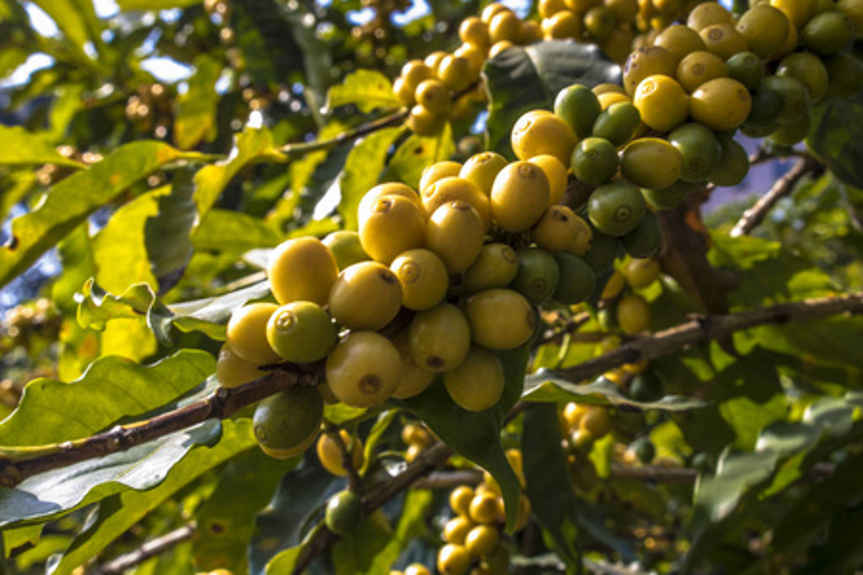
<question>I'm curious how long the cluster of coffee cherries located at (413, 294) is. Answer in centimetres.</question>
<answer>approx. 7.4 cm</answer>
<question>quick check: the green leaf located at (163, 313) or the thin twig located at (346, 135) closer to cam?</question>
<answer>the green leaf</answer>
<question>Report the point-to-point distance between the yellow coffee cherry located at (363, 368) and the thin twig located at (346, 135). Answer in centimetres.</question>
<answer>approx. 23.4 cm</answer>
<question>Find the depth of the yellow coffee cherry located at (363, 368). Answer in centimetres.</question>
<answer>approx. 21.1 cm</answer>
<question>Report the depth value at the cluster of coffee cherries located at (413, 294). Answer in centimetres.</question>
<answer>approx. 22.3 cm</answer>
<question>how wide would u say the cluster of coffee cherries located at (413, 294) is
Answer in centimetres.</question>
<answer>approx. 4.6 cm</answer>
